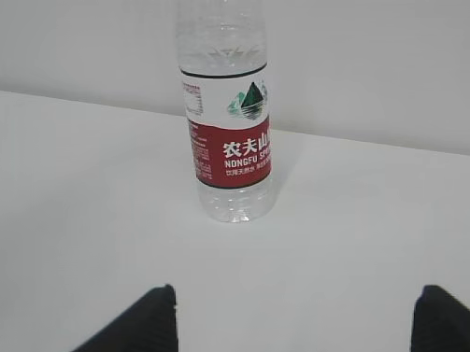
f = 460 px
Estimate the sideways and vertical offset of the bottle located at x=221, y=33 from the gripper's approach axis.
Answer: 4.2 cm left, 5.2 cm up
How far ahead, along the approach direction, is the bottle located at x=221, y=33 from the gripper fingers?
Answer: 22.6 cm
